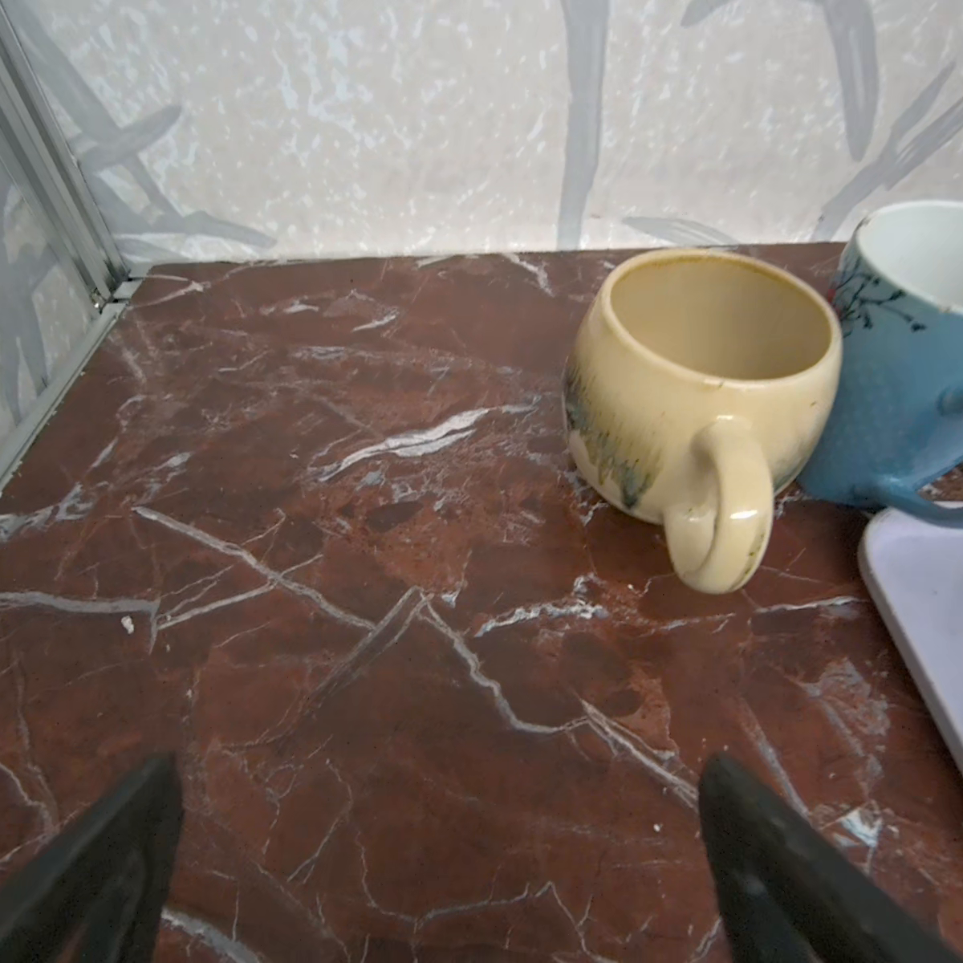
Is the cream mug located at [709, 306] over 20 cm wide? No.
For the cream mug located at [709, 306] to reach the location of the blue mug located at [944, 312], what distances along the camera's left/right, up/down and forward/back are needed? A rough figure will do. Right 5 cm; down 2 cm; back 6 cm.
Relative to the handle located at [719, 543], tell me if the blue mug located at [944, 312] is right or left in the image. Right.
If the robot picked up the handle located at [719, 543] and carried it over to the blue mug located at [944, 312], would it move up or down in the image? Up.
